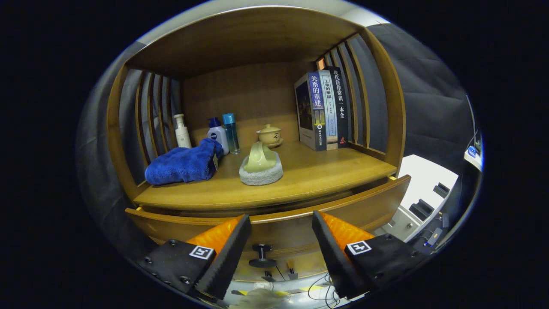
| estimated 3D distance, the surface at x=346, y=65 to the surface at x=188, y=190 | 497 mm |
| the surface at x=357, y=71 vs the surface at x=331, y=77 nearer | the surface at x=357, y=71 |
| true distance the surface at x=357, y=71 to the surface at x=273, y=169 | 327 mm |
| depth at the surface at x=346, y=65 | 255 mm |
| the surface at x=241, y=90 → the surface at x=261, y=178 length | 414 mm |
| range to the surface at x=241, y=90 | 446 mm |
